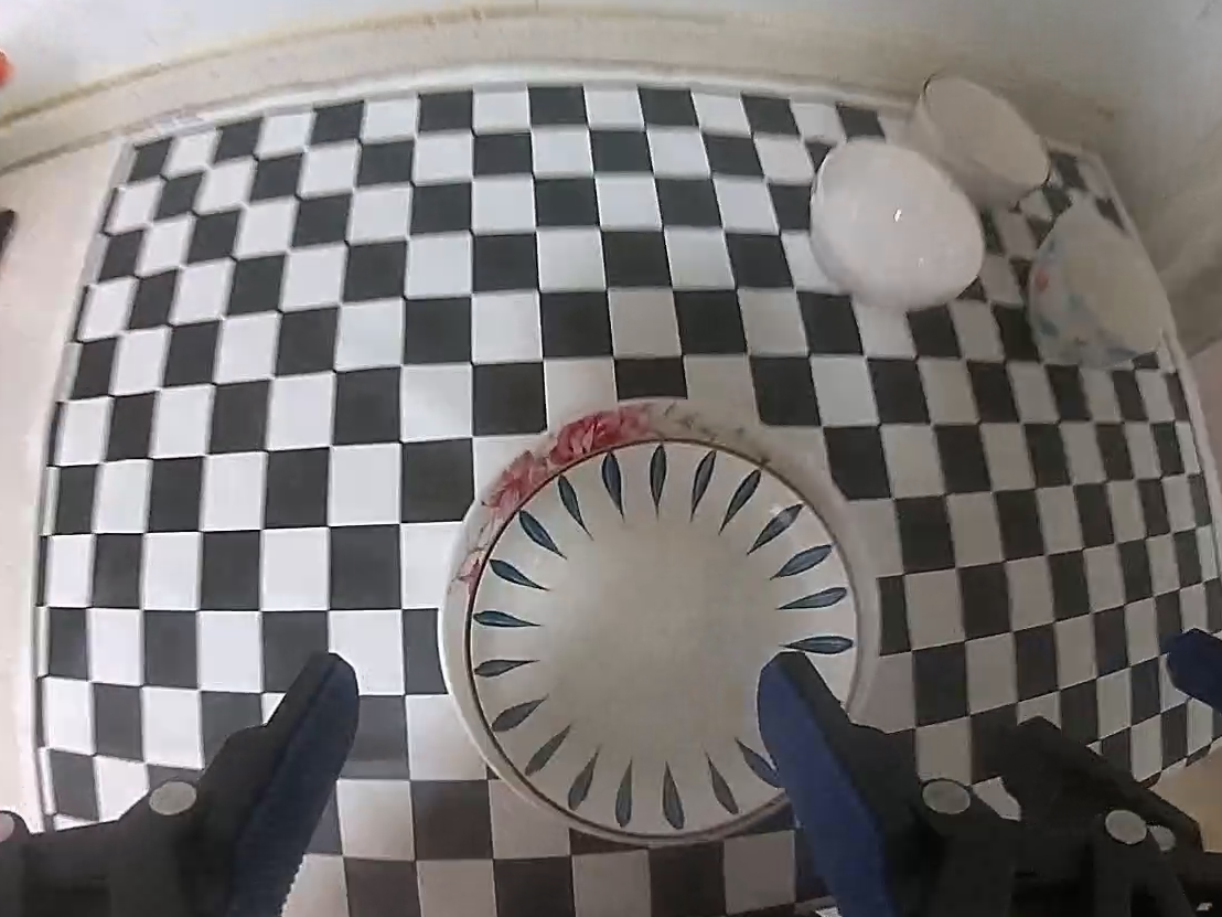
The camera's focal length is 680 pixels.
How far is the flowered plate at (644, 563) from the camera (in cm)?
32.7
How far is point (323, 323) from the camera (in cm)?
38.5
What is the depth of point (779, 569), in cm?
31.9
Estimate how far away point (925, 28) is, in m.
0.37
